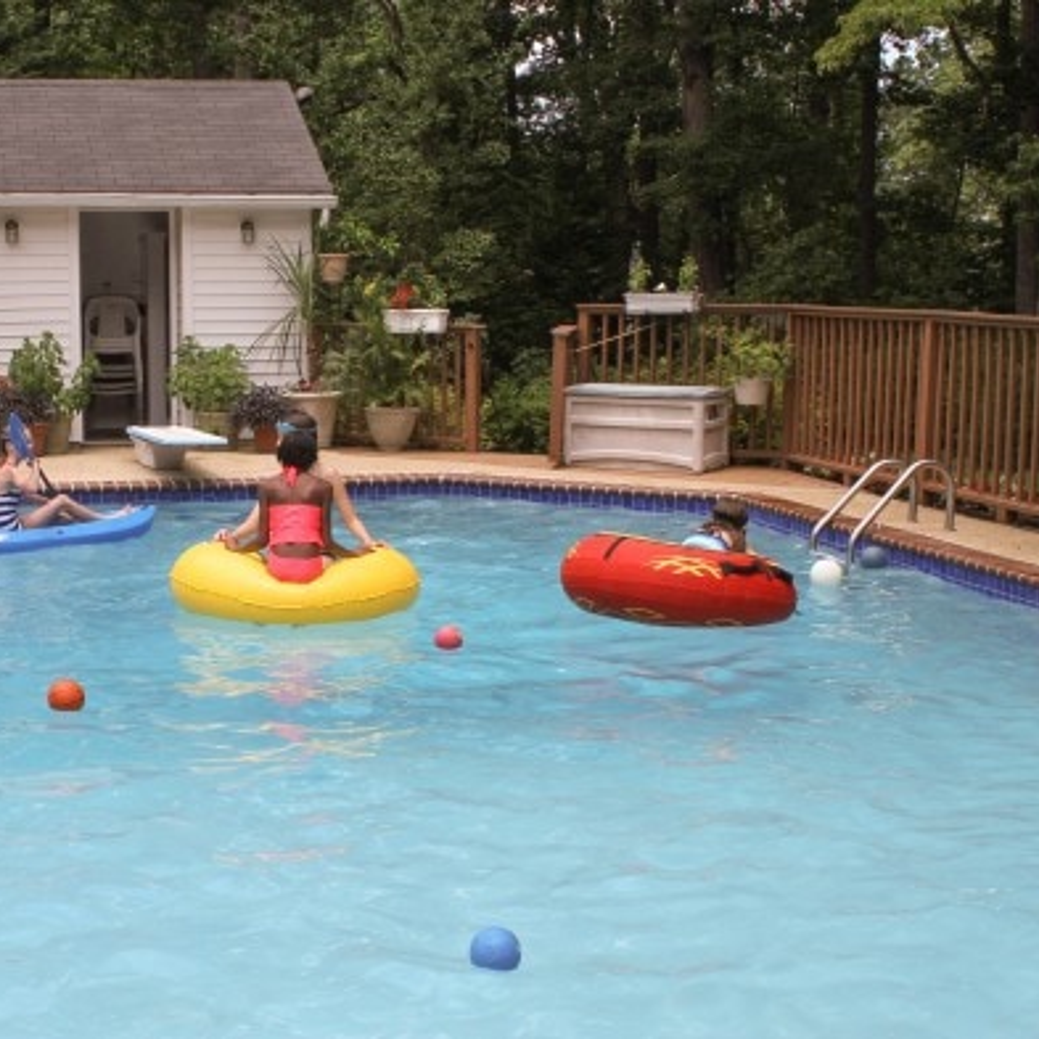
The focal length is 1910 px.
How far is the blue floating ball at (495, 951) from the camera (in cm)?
561.3
